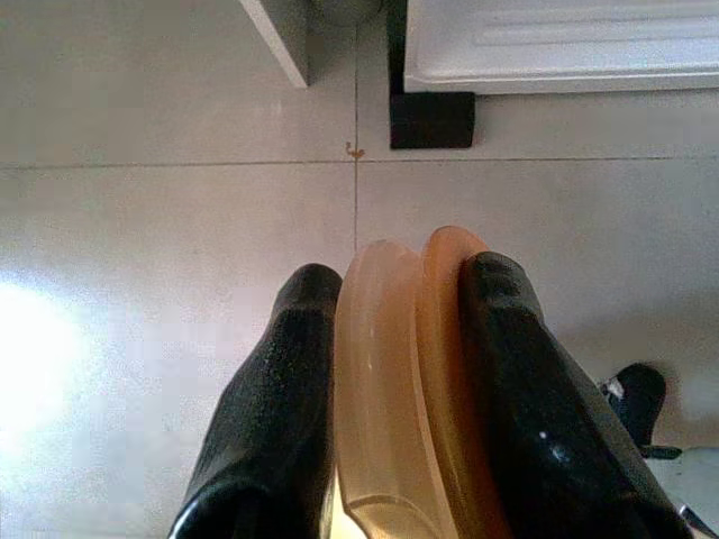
**Where along the depth axis is the pale tiled floor at pixel column 169, row 224, counting from the camera?
1: 66.8 centimetres 2: 98.7 centimetres 3: 215.5 centimetres 4: 145.8 centimetres**
1

**Where along the depth axis is pixel column 581, row 38, counting from the camera?
1: 18.2 centimetres 2: 30.9 centimetres 3: 52.6 centimetres 4: 89.6 centimetres**
3

**Where along the depth axis is pixel column 205, row 372, counting from the camera?
1: 47.5 centimetres 2: 68.0 centimetres 3: 33.1 centimetres**
2

**Where along the depth axis is pixel column 610, row 124, counting from the camera?
1: 61.4 centimetres 2: 39.4 centimetres**
1

